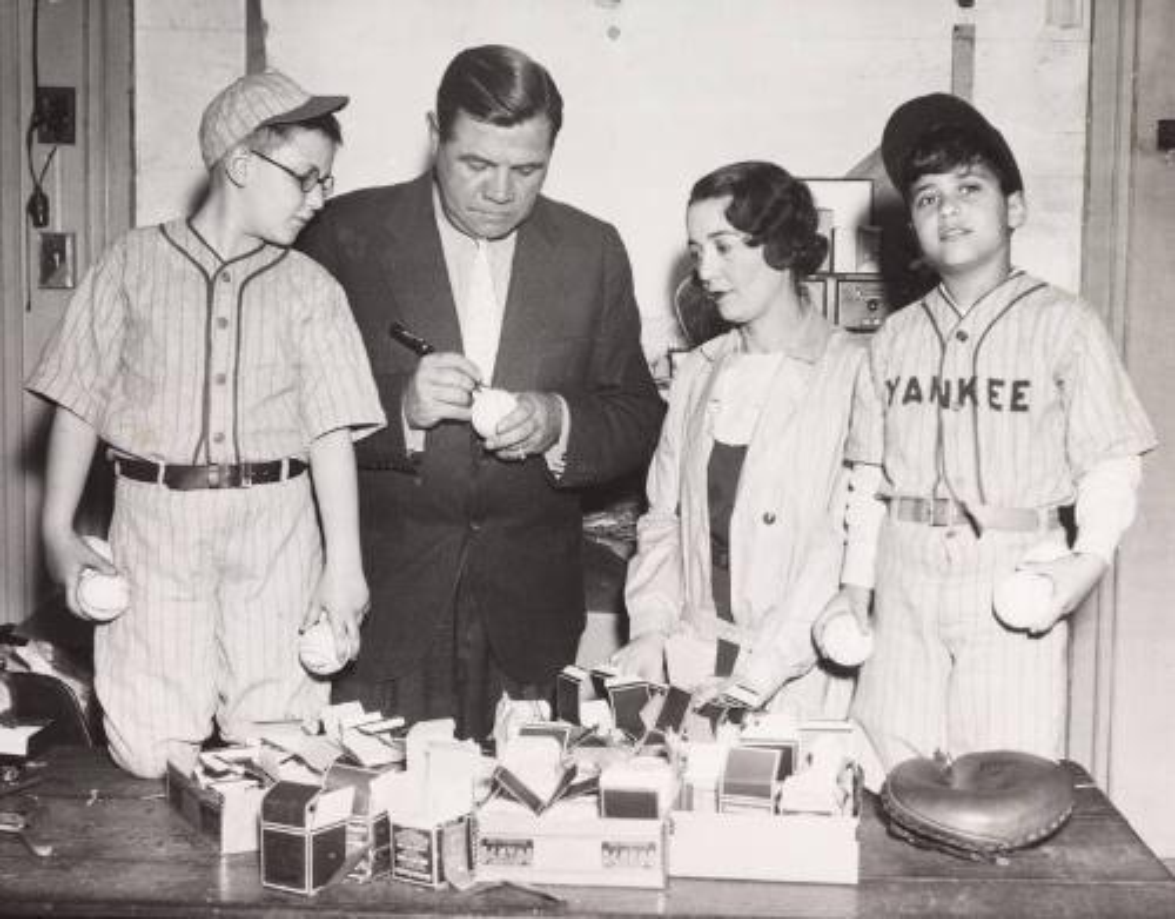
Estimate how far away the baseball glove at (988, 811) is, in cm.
205.3
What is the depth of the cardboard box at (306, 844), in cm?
197.6
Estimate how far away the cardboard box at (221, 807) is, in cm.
211.1
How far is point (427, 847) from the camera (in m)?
2.006
